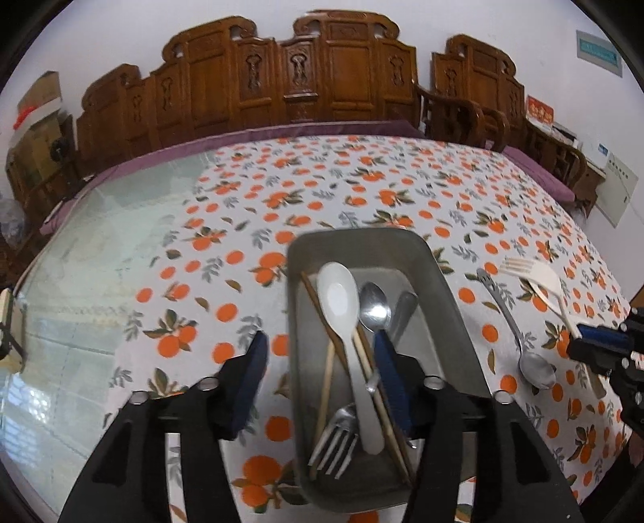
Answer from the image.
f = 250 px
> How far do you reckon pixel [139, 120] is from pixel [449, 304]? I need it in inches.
approx. 62.8 in
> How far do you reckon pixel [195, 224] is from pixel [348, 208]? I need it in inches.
approx. 8.7 in
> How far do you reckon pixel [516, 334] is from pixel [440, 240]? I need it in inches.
approx. 5.9 in
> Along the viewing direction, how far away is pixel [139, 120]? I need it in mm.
approx. 897 mm
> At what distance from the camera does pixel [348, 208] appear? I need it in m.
approx. 0.331 m
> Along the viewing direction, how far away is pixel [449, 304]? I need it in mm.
approx. 169 mm
